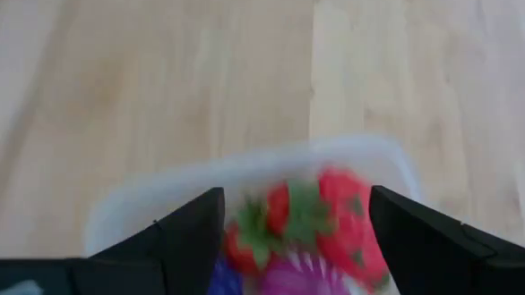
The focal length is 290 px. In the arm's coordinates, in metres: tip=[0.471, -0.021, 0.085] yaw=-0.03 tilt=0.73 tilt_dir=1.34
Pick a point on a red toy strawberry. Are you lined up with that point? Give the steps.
Red toy strawberry: at (252, 244)
Spot straight below the gripper: (271, 214)
Gap right in the picture ≈ -0.010 m
Gap up in the picture ≈ -0.015 m
Picture right, in the arm's axes = (cos(yaw), sin(yaw)) = (cos(-0.03), sin(-0.03)) = (1.000, -0.030)
Picture up, in the arm's axes = (-sin(yaw), cos(yaw)) = (0.030, 1.000)
Move = gap right · picture right + gap up · picture up = -0.010 · (1.000, -0.030) + (-0.015) · (0.030, 1.000) = (-0.010, -0.015) m
New position = tip + move = (0.471, -0.021) + (-0.010, -0.015) = (0.461, -0.036) m
Distance to move = √((-0.010)² + (-0.015)²) = 0.018 m
Lined up (within 0.02 m)? 0.018 < 0.02, so yes
